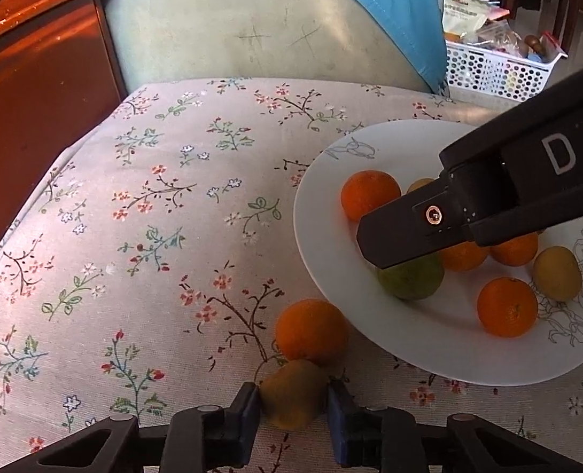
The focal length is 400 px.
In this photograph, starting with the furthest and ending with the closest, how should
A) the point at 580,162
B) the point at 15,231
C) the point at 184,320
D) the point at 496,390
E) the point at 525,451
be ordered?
the point at 15,231 → the point at 184,320 → the point at 496,390 → the point at 525,451 → the point at 580,162

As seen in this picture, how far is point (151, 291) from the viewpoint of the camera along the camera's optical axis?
20.6 centimetres

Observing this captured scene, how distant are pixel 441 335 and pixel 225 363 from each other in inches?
3.93

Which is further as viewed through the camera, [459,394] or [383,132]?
[383,132]

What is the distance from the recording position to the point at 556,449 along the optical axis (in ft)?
0.424

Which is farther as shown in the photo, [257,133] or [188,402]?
[257,133]

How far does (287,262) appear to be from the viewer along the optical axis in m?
0.213

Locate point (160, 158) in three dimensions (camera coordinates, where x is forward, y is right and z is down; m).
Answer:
(0.287, -0.098, -0.061)

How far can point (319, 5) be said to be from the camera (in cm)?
30.1

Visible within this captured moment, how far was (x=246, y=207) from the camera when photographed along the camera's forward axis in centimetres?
24.2

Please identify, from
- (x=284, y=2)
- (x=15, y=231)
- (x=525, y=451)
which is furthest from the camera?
(x=284, y=2)

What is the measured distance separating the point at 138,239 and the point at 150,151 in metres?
0.095

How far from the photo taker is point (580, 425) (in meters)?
0.135

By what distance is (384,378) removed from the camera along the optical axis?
16.4 cm

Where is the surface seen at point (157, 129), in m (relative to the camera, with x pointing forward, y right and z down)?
(0.319, -0.112, -0.093)

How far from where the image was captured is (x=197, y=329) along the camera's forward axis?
0.621ft

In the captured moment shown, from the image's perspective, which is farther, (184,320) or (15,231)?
(15,231)

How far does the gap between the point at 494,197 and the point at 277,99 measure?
297 mm

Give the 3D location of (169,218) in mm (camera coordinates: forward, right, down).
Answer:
(246, -77, -13)

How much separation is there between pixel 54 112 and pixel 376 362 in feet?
1.056

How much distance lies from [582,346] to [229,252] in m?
0.193

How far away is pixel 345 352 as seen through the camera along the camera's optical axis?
0.164m

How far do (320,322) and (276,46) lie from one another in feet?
0.910
